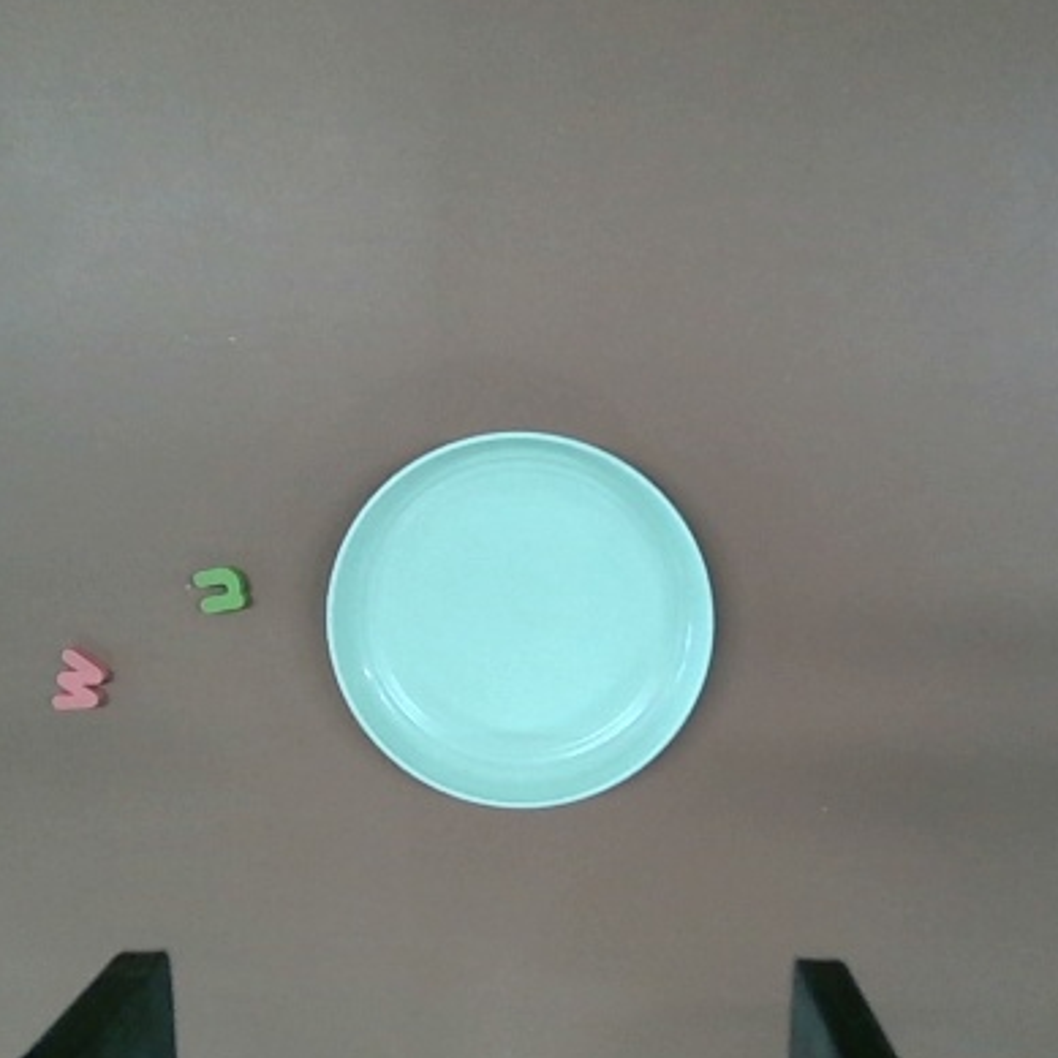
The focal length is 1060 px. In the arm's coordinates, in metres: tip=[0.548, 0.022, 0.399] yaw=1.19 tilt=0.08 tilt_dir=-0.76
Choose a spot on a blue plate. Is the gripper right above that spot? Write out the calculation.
Blue plate: at (520, 594)
Going straight down, the gripper lands at: (556, 568)
Gap right in the picture ≈ -0.019 m
Gap up in the picture ≈ -0.013 m
Picture right, in the arm's axes = (cos(yaw), sin(yaw)) = (cos(1.19), sin(1.19)) = (0.372, 0.928)
Picture up, in the arm's axes = (-sin(yaw), cos(yaw)) = (-0.928, 0.372)
Move = gap right × picture right + gap up × picture up = -0.019 × (0.372, 0.928) + (-0.013) × (-0.928, 0.372) = (0.005, -0.022) m
New position = tip + move = (0.548, 0.022) + (0.005, -0.022) = (0.553, 0.000) m
Length of the move = √(0.005² + (-0.022)²) = 0.023 m
Lined up (within 0.02 m)? 0.023 ≥ 0.02, so no
